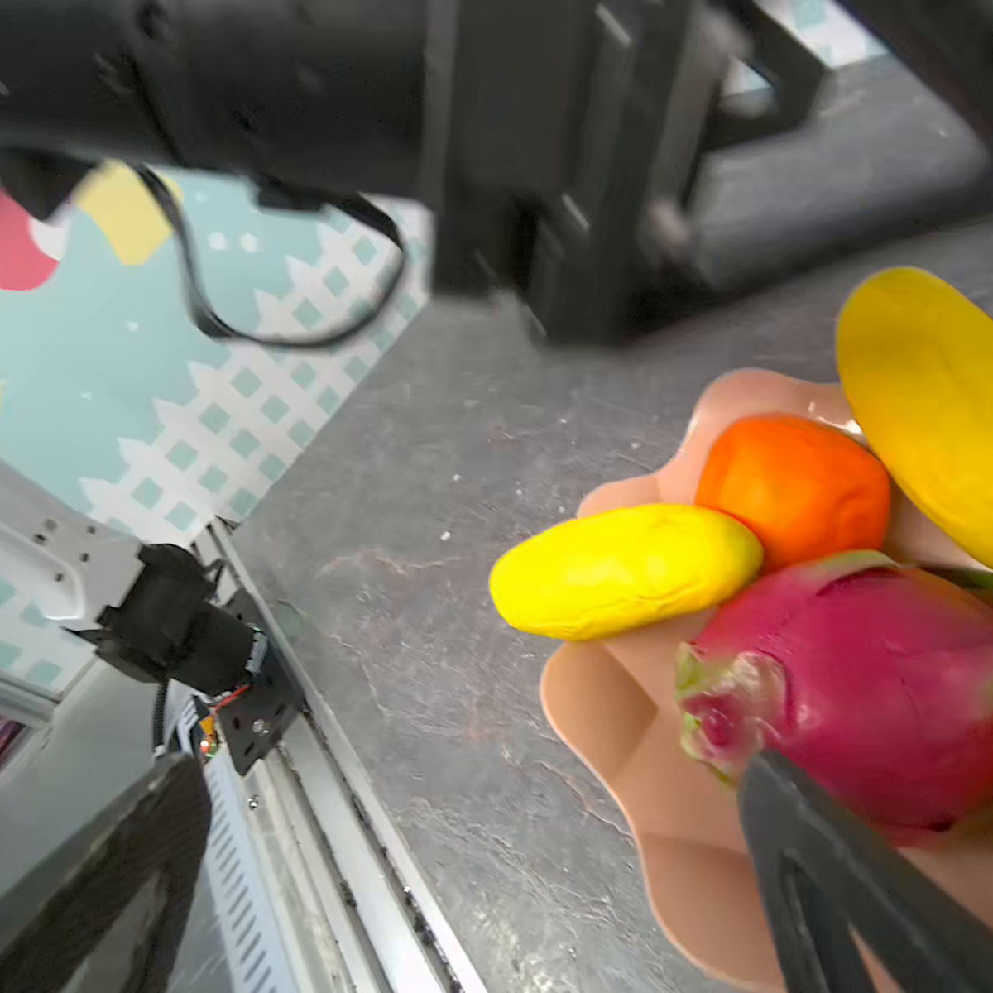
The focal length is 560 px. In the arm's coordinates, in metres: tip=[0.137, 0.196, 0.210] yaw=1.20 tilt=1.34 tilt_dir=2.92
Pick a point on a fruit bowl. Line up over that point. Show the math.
Fruit bowl: pixel (695, 866)
Spot straight below the gripper: (706, 933)
Gap right in the image ≈ -0.004 m
Gap up in the image ≈ 0.022 m
Image right, in the arm's axes = (cos(yaw), sin(yaw)) = (cos(1.20), sin(1.20)) = (0.362, 0.932)
Image up, in the arm's axes = (-sin(yaw), cos(yaw)) = (-0.932, 0.362)
Move = gap right × image right + gap up × image up = -0.004 × (0.362, 0.932) + 0.022 × (-0.932, 0.362) = (-0.022, 0.004) m
Goal = tip + move = (0.137, 0.196) + (-0.022, 0.004) = (0.115, 0.200) m
Distance to move = √((-0.022)² + 0.004²) = 0.022 m
Lined up to begin with (within 0.02 m)? 0.022 ≥ 0.02, so no
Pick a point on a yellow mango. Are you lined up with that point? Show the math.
Yellow mango: pixel (629, 567)
Spot straight below the gripper: (706, 933)
Gap right in the image ≈ 0.013 m, ignoring height (the point only appears left of the landing spot because of the viewpoint)
Gap up in the image ≈ 0.106 m
Image right, in the arm's axes = (cos(yaw), sin(yaw)) = (cos(1.20), sin(1.20)) = (0.362, 0.932)
Image up, in the arm's axes = (-sin(yaw), cos(yaw)) = (-0.932, 0.362)
Move = gap right × image right + gap up × image up = 0.013 × (0.362, 0.932) + 0.106 × (-0.932, 0.362) = (-0.094, 0.050) m
Goal = tip + move = (0.137, 0.196) + (-0.094, 0.050) = (0.043, 0.246) m
Distance to move = √((-0.094)² + 0.050²) = 0.106 m
Lined up (within 0.02 m)? 0.106 ≥ 0.02, so no
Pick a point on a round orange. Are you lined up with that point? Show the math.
Round orange: pixel (789, 473)
Spot straight below the gripper: (706, 933)
Gap right in the image ≈ 0.082 m
Gap up in the image ≈ 0.133 m
Image right, in the arm's axes = (cos(yaw), sin(yaw)) = (cos(1.20), sin(1.20)) = (0.362, 0.932)
Image up, in the arm's axes = (-sin(yaw), cos(yaw)) = (-0.932, 0.362)
Move = gap right × image right + gap up × image up = 0.082 × (0.362, 0.932) + 0.133 × (-0.932, 0.362) = (-0.094, 0.125) m
Goal = tip + move = (0.137, 0.196) + (-0.094, 0.125) = (0.043, 0.321) m
Distance to move = √((-0.094)² + 0.125²) = 0.156 m
Lined up (within 0.02 m)? 0.156 ≥ 0.02, so no
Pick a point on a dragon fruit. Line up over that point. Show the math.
Dragon fruit: pixel (899, 680)
Spot straight below the gripper: (706, 933)
Gap right in the image ≈ 0.078 m
Gap up in the image ≈ 0.048 m
Image right, in the arm's axes = (cos(yaw), sin(yaw)) = (cos(1.20), sin(1.20)) = (0.362, 0.932)
Image up, in the arm's axes = (-sin(yaw), cos(yaw)) = (-0.932, 0.362)
Move = gap right × image right + gap up × image up = 0.078 × (0.362, 0.932) + 0.048 × (-0.932, 0.362) = (-0.017, 0.090) m
Goal = tip + move = (0.137, 0.196) + (-0.017, 0.090) = (0.120, 0.286) m
Distance to move = √((-0.017)² + 0.090²) = 0.092 m
Lined up to begin with (within 0.02 m)? 0.092 ≥ 0.02, so no
